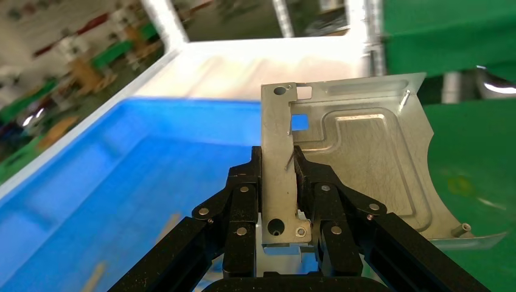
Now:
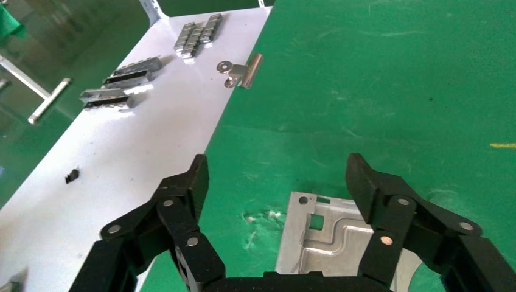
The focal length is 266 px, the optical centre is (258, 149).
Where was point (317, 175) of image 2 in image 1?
out of view
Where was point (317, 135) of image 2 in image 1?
out of view
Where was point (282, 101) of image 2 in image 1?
out of view
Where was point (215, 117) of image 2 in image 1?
out of view
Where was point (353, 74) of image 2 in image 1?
out of view
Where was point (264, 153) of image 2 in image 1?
out of view
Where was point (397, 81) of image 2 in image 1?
out of view
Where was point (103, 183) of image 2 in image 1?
out of view
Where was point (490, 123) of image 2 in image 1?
out of view
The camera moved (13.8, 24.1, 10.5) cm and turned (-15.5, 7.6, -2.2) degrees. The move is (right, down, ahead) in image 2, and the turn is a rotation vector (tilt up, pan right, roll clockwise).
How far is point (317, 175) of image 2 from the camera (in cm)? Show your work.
Same point in image 1: out of view, so can't triangulate
Estimated depth: about 27.0 cm
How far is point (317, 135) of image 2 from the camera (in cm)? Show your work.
Same point in image 1: out of view, so can't triangulate
Estimated depth: about 30.0 cm
